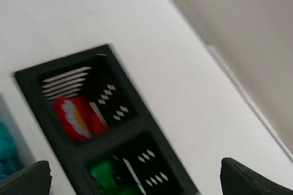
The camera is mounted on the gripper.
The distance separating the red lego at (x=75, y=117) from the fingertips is 0.212 m.
